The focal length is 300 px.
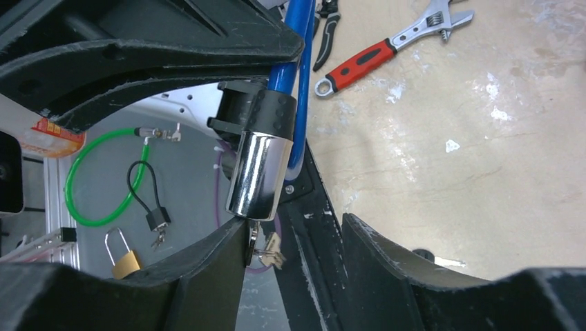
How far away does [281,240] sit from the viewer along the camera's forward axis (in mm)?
443

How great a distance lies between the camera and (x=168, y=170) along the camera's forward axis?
548 mm

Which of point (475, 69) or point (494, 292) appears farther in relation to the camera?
point (475, 69)

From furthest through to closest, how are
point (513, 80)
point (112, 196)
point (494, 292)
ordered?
point (112, 196), point (513, 80), point (494, 292)

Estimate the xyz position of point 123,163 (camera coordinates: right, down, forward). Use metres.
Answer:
(-0.345, -0.013, 0.588)

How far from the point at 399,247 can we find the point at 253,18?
0.118 meters

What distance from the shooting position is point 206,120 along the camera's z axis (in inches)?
13.75

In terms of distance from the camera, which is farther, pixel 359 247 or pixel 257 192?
pixel 257 192

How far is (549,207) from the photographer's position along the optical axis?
1.126ft

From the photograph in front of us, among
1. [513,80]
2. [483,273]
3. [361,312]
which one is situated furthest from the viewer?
[513,80]

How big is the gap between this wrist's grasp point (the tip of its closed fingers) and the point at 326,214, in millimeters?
290

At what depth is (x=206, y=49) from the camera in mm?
131

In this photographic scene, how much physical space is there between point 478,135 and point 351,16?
27.5 cm

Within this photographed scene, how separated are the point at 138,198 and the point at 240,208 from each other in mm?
492

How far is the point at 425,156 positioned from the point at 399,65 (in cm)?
14.3

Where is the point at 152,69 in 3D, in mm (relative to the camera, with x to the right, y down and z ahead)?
(-70, -48, 142)

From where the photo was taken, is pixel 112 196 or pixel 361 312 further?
pixel 112 196

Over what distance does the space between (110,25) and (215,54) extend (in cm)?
4.5

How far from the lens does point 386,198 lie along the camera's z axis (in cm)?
41.0

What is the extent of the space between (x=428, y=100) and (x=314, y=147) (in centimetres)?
17.6

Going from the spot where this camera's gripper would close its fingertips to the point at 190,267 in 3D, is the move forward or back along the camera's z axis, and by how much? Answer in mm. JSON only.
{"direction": "back", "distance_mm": 71}

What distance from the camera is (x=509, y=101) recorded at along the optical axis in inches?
15.03

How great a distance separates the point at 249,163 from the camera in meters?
0.133

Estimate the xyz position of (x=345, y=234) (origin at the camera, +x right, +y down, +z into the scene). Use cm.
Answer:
(2.1, 2.9, 13.4)

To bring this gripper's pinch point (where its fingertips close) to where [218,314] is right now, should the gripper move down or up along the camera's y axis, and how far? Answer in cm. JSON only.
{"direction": "down", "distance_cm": 1.7}

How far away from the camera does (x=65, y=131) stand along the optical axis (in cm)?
60.0

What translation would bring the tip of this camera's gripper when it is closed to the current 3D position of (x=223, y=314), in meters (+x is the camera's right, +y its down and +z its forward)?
(-0.022, 0.020, -0.054)
